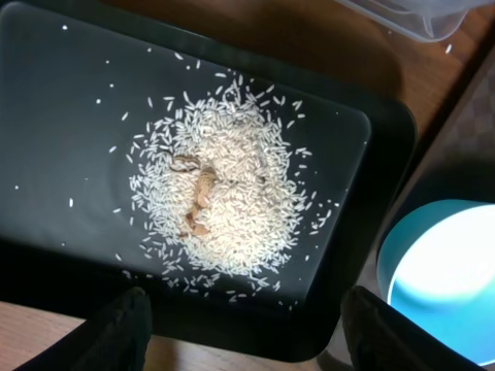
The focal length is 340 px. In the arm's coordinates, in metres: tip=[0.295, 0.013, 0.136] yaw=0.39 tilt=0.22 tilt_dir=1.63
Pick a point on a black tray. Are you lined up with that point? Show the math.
Black tray: pixel (27, 272)
Going straight down, the gripper lands at: (228, 186)
Gap right in the image ≈ -0.142 m
Gap up in the image ≈ -0.063 m
Image right, in the arm's axes = (cos(yaw), sin(yaw)) = (cos(0.39), sin(0.39)) = (0.925, 0.380)
Image up, in the arm's axes = (-sin(yaw), cos(yaw)) = (-0.380, 0.925)
Move = gap right * image right + gap up * image up = -0.142 * (0.925, 0.380) + (-0.063) * (-0.380, 0.925) = (-0.107, -0.112) m
New position = tip + move = (0.295, 0.013) + (-0.107, -0.112) = (0.188, -0.099) m
Length of the move = sqrt((-0.107)^2 + (-0.112)^2) = 0.155 m
Lined up (within 0.02 m)? 0.155 >= 0.02, so no
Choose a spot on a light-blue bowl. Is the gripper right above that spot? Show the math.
Light-blue bowl: pixel (473, 263)
Going straight down, the gripper lands at: (228, 186)
Gap right in the image ≈ 0.188 m
Gap up in the image ≈ -0.062 m
Image right, in the arm's axes = (cos(yaw), sin(yaw)) = (cos(0.39), sin(0.39)) = (0.925, 0.380)
Image up, in the arm's axes = (-sin(yaw), cos(yaw)) = (-0.380, 0.925)
Move = gap right * image right + gap up * image up = 0.188 * (0.925, 0.380) + (-0.062) * (-0.380, 0.925) = (0.197, 0.014) m
New position = tip + move = (0.295, 0.013) + (0.197, 0.014) = (0.492, 0.027) m
Length of the move = sqrt(0.197^2 + 0.014^2) = 0.197 m
Lined up (within 0.02 m)? 0.197 >= 0.02, so no
